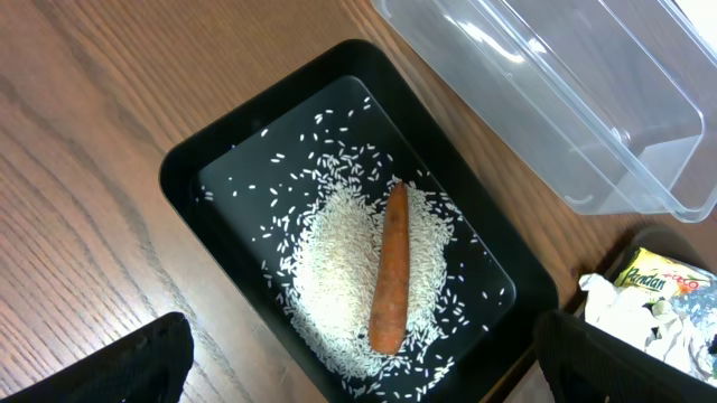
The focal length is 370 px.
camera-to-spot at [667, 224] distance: 372 mm
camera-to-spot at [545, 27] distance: 364 mm
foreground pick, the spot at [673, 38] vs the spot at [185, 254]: the spot at [185, 254]
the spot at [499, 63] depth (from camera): 261 mm
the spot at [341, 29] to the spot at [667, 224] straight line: 380 mm
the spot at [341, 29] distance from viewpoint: 315 mm
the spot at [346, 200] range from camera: 293 mm
